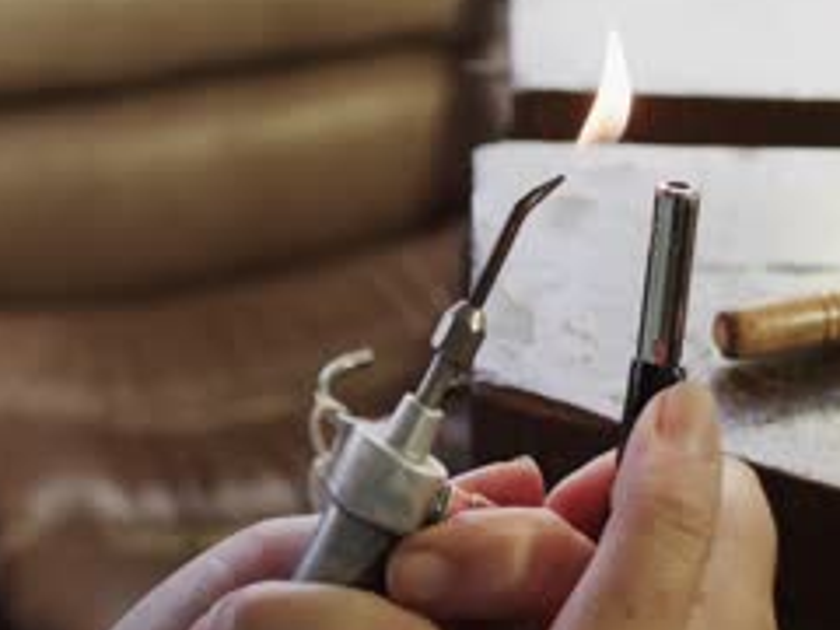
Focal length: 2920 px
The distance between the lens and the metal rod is 0.682 meters.
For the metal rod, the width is 0.011 meters.
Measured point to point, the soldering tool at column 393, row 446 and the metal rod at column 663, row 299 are 0.073 meters apart.
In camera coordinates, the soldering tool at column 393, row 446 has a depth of 0.659 meters.
